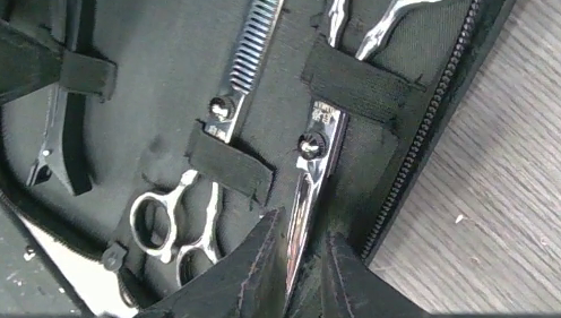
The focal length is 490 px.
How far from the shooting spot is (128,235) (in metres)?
0.21

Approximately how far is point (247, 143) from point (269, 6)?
4.7cm

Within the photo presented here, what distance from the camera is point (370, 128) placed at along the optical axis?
0.490ft

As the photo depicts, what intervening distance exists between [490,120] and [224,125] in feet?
0.30

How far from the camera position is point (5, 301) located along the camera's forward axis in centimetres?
28.6

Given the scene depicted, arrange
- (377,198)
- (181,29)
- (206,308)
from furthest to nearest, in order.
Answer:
(181,29), (377,198), (206,308)

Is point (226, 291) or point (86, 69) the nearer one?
point (226, 291)

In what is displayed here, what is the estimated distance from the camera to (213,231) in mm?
189

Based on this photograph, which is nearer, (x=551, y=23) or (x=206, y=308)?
(x=206, y=308)

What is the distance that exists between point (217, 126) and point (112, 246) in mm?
79

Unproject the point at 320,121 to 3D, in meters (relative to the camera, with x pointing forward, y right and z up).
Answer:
(0.158, 0.013, 0.012)

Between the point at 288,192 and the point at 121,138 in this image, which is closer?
the point at 288,192

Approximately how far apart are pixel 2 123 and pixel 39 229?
2.19 inches

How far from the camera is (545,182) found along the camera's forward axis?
0.13 m

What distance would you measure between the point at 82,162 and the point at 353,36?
0.14 meters

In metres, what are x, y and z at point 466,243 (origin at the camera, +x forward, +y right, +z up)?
(0.148, 0.058, -0.026)

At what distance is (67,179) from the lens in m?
0.22

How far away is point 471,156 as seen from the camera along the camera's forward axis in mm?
143

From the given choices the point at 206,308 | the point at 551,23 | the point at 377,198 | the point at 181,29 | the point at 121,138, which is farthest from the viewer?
the point at 121,138

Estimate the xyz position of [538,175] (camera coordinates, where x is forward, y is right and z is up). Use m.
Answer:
(0.134, 0.073, -0.005)

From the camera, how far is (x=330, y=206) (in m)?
0.16

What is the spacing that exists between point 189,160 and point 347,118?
69 millimetres

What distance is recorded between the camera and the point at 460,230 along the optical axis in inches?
5.83
